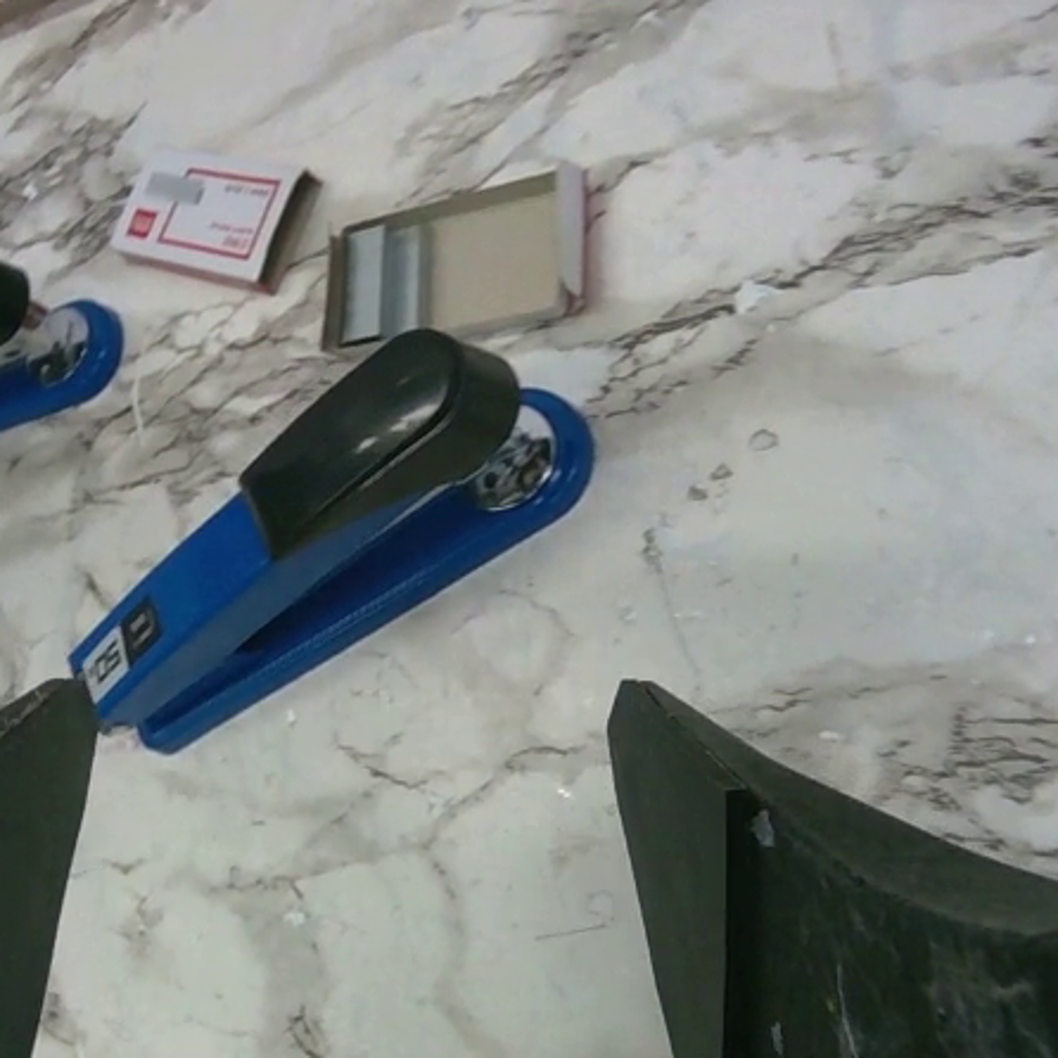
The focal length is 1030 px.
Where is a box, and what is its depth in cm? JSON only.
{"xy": [214, 209], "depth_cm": 32.8}
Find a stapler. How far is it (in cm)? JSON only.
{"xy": [432, 461], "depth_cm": 22.2}
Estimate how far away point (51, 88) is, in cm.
40.2
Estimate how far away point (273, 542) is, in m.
0.237
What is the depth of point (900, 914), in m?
0.067
